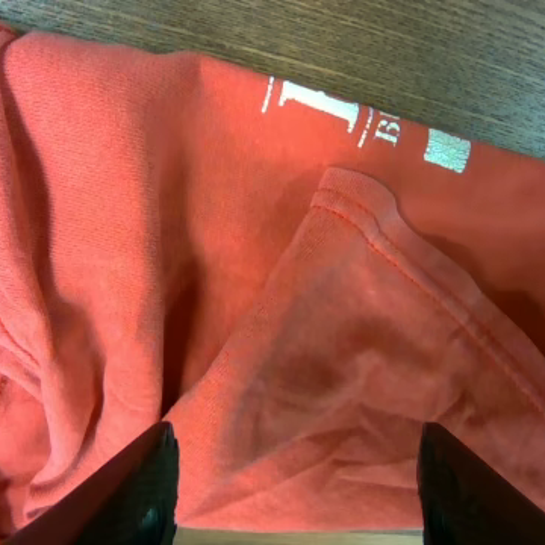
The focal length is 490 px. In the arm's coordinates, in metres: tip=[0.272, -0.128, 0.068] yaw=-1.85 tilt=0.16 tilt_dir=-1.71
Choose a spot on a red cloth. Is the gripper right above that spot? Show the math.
Red cloth: at (229, 256)
Where the gripper would land: (270, 312)
Offset right in the picture ≈ -0.011 m
Offset up in the picture ≈ 0.012 m
Picture right, in the arm's axes = (cos(yaw), sin(yaw)) = (cos(-1.85), sin(-1.85)) = (-0.276, -0.961)
Picture up, in the arm's axes = (-sin(yaw), cos(yaw)) = (0.961, -0.276)
Move = offset right * picture right + offset up * picture up = -0.011 * (-0.276, -0.961) + 0.012 * (0.961, -0.276) = (0.015, 0.007) m
Goal = tip + move = (0.272, -0.128) + (0.015, 0.007) = (0.287, -0.121) m
Distance to move = sqrt(0.015^2 + 0.007^2) = 0.017 m
Lined up (within 0.02 m)? 0.017 < 0.02, so yes
